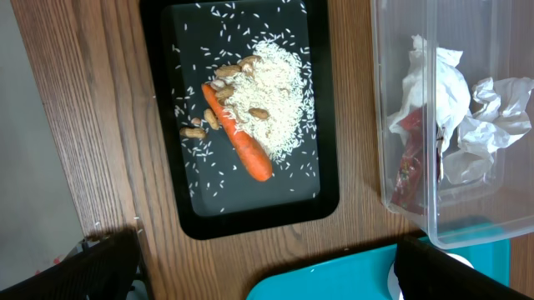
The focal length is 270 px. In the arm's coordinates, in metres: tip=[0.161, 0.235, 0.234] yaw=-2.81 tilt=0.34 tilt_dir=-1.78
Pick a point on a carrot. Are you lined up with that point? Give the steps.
Carrot: pixel (254, 159)
Spot straight below the gripper: (231, 146)
Error right in the picture ≈ 0.025 m
Error up in the picture ≈ -0.012 m
Picture right, in the arm's axes = (cos(yaw), sin(yaw)) = (cos(-2.81), sin(-2.81)) = (-0.946, -0.326)
Picture up, in the arm's axes = (-sin(yaw), cos(yaw)) = (0.326, -0.946)
Move = error right · picture right + error up · picture up = 0.025 · (-0.946, -0.326) + (-0.012) · (0.326, -0.946) = (-0.028, 0.003) m
New position = tip + move = (0.161, 0.235) + (-0.028, 0.003) = (0.133, 0.238) m
Length of the move = √((-0.028)² + 0.003²) = 0.028 m
Lined up (within 0.02 m)? 0.028 ≥ 0.02, so no
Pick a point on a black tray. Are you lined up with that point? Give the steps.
Black tray: pixel (253, 205)
Spot straight below the gripper: (231, 146)
Error right in the picture ≈ 0.026 m
Error up in the picture ≈ -0.077 m
Picture right, in the arm's axes = (cos(yaw), sin(yaw)) = (cos(-2.81), sin(-2.81)) = (-0.946, -0.326)
Picture up, in the arm's axes = (-sin(yaw), cos(yaw)) = (0.326, -0.946)
Move = error right · picture right + error up · picture up = 0.026 · (-0.946, -0.326) + (-0.077) · (0.326, -0.946) = (-0.050, 0.064) m
New position = tip + move = (0.161, 0.235) + (-0.050, 0.064) = (0.111, 0.299) m
Length of the move = √((-0.050)² + 0.064²) = 0.081 m
Lined up (within 0.02 m)? 0.081 ≥ 0.02, so no
